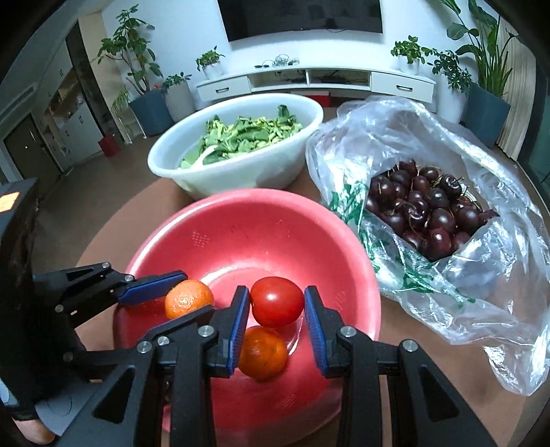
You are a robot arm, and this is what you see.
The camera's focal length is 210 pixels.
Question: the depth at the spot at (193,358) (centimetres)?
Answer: 6.0 centimetres

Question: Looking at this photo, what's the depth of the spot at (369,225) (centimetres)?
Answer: 14.3 centimetres

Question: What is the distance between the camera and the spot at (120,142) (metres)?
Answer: 2.091 metres

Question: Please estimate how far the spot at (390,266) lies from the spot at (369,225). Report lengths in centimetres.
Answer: 3.4 centimetres

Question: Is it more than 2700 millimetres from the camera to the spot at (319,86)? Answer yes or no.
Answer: No

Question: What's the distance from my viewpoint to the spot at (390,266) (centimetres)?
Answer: 13.0 centimetres

